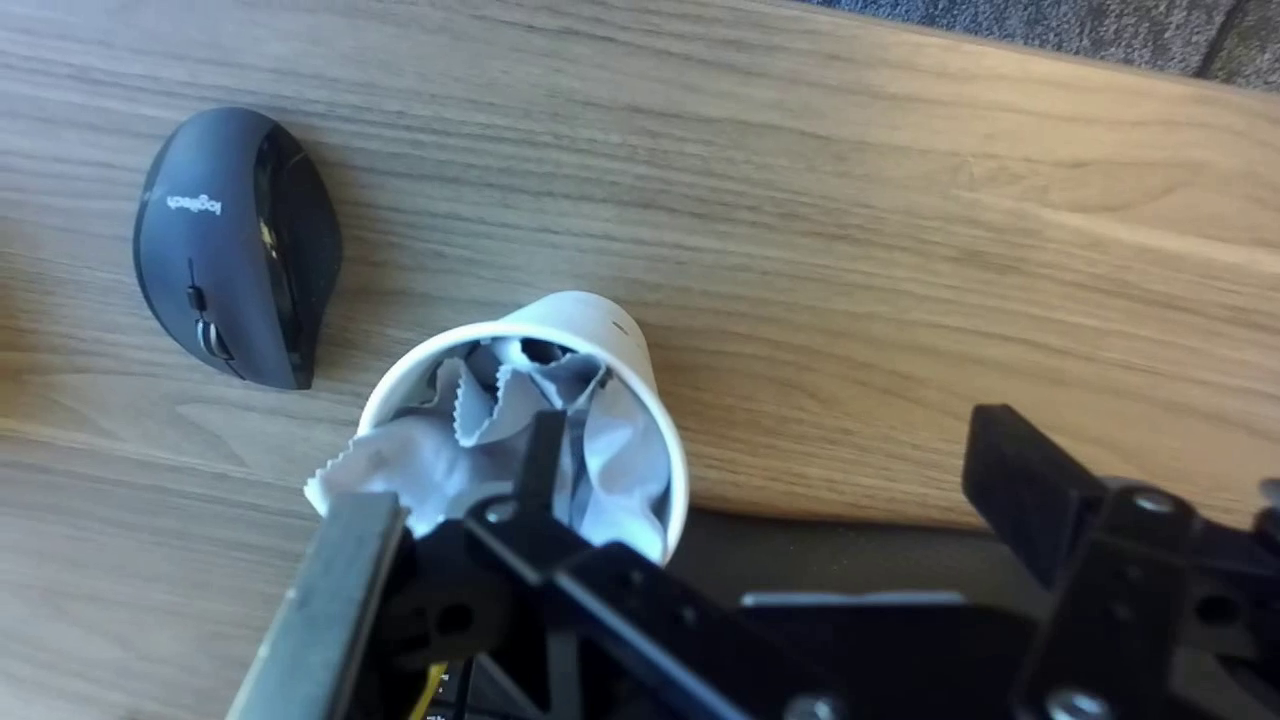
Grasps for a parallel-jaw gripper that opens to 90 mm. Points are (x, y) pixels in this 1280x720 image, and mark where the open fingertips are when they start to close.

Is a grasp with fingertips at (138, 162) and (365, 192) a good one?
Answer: Yes

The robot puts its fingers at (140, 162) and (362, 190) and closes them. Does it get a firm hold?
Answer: Yes

